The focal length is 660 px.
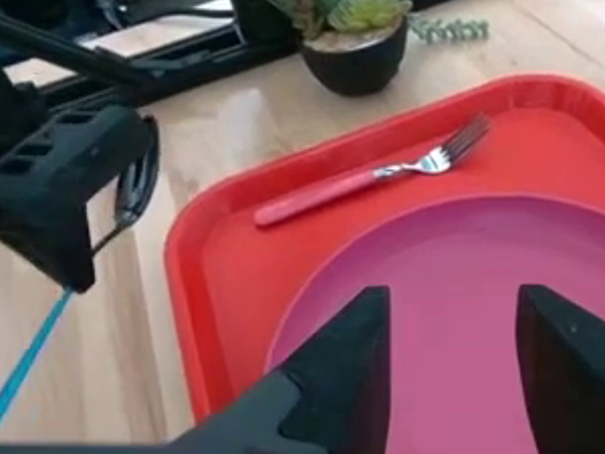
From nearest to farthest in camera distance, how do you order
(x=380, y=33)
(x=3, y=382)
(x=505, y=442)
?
(x=505, y=442)
(x=3, y=382)
(x=380, y=33)

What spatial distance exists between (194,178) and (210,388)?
223 mm

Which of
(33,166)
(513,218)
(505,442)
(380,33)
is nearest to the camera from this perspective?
(33,166)

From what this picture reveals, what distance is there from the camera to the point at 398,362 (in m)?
0.37

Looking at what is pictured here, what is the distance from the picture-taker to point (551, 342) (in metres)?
0.08

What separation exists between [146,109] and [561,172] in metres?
0.40

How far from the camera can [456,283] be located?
39.5 cm

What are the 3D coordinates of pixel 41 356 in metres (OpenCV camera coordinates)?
(-0.169, 0.084, 0.457)

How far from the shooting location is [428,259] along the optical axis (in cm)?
40.7

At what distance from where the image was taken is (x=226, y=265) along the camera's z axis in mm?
472

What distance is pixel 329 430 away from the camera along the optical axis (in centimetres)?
6.2

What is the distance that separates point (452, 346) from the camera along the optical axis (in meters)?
0.37

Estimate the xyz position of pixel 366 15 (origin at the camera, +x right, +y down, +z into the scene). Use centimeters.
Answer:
(5.4, -17.8, 54.0)

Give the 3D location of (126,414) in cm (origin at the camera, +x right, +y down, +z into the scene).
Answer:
(-10.2, 11.0, 40.7)

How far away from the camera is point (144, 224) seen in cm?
52.8

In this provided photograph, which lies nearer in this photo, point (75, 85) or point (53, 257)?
point (53, 257)

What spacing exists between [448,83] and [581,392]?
52.4 centimetres

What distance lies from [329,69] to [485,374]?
31.1 cm

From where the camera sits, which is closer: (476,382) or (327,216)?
(476,382)

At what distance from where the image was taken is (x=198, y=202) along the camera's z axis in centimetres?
49.3

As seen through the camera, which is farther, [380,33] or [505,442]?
[380,33]

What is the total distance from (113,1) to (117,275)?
258.4 centimetres

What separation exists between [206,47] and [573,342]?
25.64 inches
